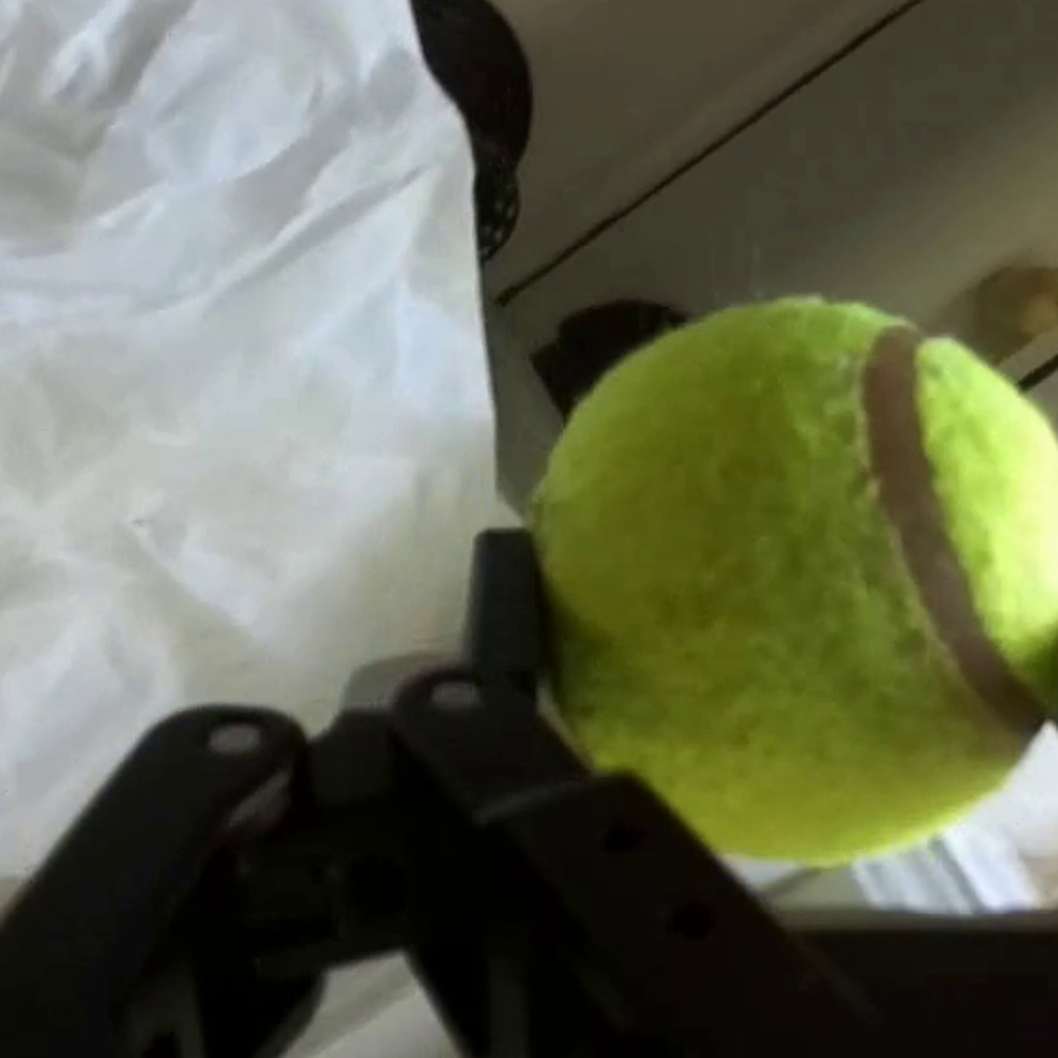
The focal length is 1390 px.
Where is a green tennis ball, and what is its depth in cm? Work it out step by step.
Pixel: (806, 510)
Edges: (774, 304), (856, 856)
Span in the image = sqrt((856 - 774)^2 + (856 - 304)^2) = 558 px
Actual span: about 5.8 cm
Distance from the camera = focal length * actual span / span in the image = 1390 * 5.8 / 558 = 14.4 cm
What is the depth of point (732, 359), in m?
0.15
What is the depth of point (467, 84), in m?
0.47
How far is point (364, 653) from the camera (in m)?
0.30
